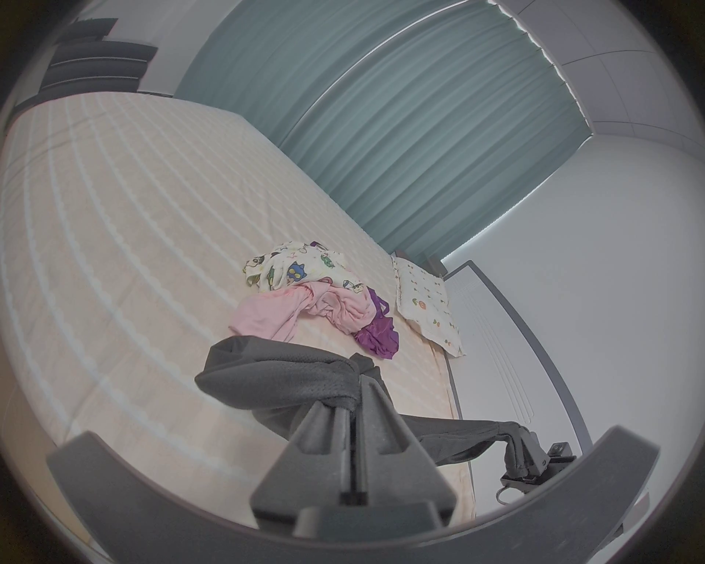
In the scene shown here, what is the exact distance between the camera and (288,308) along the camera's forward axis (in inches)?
12.84

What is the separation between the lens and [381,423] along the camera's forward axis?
0.060 meters

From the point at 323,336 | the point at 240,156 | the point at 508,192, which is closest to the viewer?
the point at 323,336

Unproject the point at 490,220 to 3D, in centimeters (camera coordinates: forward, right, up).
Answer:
(143.2, 124.0, 54.8)

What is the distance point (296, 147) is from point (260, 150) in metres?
0.640

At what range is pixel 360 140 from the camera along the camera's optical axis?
125.5 centimetres

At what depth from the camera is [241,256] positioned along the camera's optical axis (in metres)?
0.383

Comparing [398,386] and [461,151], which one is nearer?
[398,386]

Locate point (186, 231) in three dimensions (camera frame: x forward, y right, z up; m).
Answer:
(0.302, -0.330, 0.101)

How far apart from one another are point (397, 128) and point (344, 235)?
101.8 cm

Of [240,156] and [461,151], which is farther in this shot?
[461,151]

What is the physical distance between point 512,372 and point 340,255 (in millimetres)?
827

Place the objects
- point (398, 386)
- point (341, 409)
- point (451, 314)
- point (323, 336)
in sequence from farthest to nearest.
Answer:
point (451, 314) → point (398, 386) → point (323, 336) → point (341, 409)

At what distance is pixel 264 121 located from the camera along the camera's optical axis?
122.7cm

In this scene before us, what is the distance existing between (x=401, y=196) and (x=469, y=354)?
1.242 meters

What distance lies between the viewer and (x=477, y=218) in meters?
1.443

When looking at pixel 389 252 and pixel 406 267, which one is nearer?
pixel 406 267

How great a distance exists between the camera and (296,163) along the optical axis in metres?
1.405

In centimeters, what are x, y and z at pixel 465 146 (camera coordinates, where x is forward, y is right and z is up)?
(114.9, 88.6, 105.5)

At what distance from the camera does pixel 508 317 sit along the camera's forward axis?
0.782m

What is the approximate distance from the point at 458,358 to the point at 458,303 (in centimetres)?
39.2

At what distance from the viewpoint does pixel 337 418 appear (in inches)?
2.53

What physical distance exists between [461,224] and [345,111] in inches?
52.51
